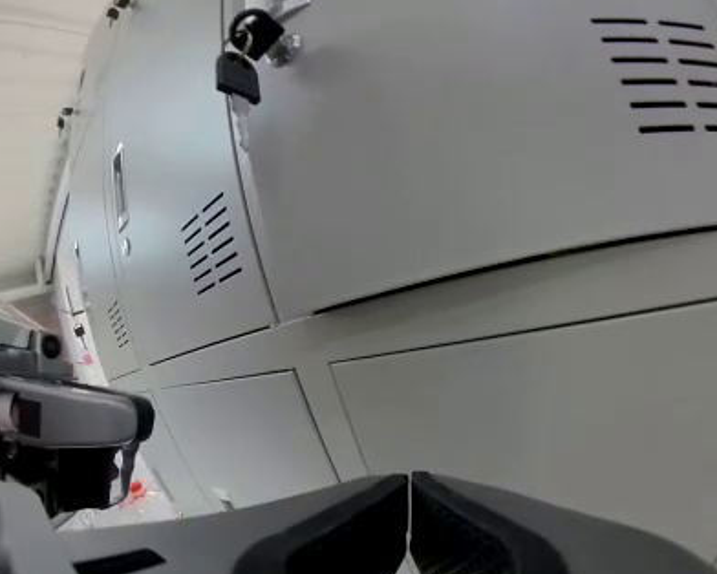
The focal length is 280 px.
Question: At which pixel can you see the locker bank, and how far away, in inches?
Answer: x=558, y=379, 3.9 in

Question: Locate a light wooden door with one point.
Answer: I can't answer that: there isn't a light wooden door in the photo.

Question: Give me the depth of the vented door at x=518, y=88. Tell me briefly.
Answer: Maybe 3.5 in.

